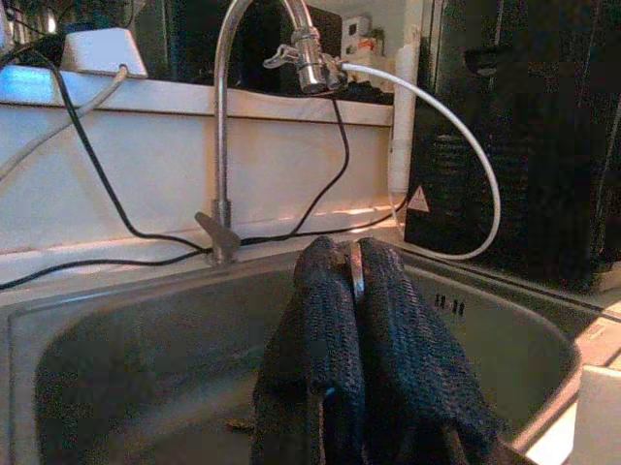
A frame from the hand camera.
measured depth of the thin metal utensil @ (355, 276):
3.1 inches
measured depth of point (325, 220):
30.0 inches
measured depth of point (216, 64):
19.7 inches
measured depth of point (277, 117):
23.9 inches
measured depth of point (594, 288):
19.6 inches
